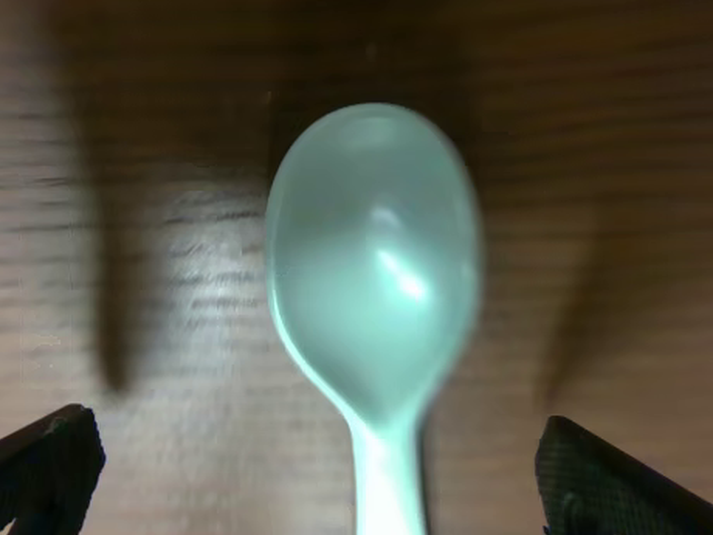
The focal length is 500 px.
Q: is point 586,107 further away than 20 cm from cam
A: no
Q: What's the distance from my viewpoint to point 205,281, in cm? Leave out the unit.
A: 8.8
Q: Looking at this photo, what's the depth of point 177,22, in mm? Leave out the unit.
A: 67
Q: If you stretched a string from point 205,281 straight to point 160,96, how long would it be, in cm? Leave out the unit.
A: 3.2
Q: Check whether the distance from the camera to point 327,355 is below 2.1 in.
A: no
